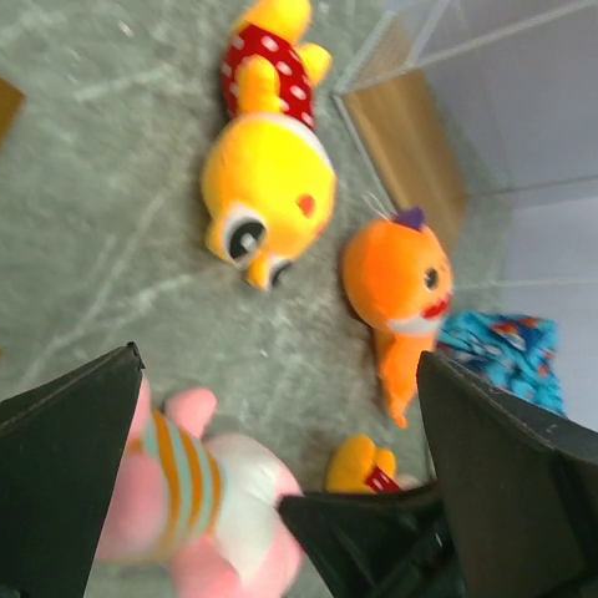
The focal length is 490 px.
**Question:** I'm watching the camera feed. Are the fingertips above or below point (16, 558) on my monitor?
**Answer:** Above

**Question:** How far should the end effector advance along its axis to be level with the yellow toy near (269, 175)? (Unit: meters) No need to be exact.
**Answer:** 0.18 meters

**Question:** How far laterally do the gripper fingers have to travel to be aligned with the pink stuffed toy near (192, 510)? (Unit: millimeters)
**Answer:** Left by 49 millimeters

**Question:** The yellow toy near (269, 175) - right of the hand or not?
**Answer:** No

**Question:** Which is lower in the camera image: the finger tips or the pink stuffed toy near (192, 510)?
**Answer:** The pink stuffed toy near (192, 510)

